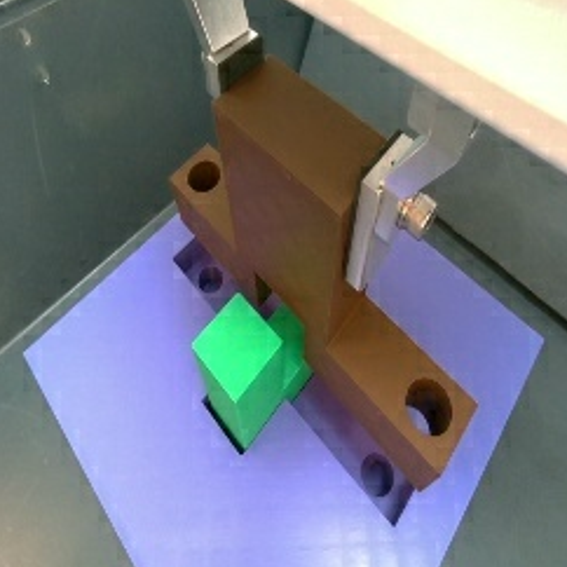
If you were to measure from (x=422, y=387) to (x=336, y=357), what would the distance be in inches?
1.67

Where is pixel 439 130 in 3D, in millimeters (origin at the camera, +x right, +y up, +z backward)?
(39, 29, -91)

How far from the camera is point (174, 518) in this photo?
18.3 cm

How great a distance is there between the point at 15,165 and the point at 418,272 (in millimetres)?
286

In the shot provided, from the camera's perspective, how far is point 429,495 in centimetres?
18.9

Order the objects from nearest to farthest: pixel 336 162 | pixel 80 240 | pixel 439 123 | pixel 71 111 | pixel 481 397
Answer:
pixel 439 123 < pixel 336 162 < pixel 481 397 < pixel 71 111 < pixel 80 240

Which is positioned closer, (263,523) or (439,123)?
(439,123)

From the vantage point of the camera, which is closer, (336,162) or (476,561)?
(336,162)

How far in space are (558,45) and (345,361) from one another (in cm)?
12.3

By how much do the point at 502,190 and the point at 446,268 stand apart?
4.03 inches

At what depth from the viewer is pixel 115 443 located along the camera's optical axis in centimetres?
19.8

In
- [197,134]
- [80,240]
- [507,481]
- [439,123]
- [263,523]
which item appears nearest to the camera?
[439,123]

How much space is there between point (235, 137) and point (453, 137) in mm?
74

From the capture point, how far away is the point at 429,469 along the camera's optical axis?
0.15 meters

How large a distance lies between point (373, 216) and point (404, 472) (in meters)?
0.11

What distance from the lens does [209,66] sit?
13.1 cm

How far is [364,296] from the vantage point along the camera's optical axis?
18.0 cm

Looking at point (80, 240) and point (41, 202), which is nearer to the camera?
point (41, 202)

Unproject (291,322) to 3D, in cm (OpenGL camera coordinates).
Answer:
(0.5, -1.7, -21.7)

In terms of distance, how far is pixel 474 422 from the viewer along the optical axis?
0.675 feet

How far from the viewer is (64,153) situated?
271 millimetres

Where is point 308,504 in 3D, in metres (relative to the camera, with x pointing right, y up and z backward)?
(0.013, -0.085, -0.187)

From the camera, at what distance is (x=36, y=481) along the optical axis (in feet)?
0.79
